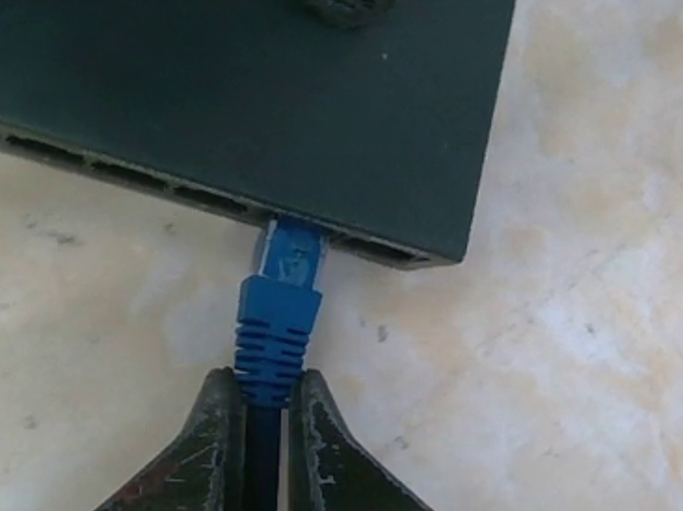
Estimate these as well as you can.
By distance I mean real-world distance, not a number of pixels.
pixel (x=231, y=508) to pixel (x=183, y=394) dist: 6.8 cm
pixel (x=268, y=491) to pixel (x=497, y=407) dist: 6.6 cm
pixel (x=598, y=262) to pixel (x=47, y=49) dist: 12.4 cm
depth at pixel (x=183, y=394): 14.9 cm
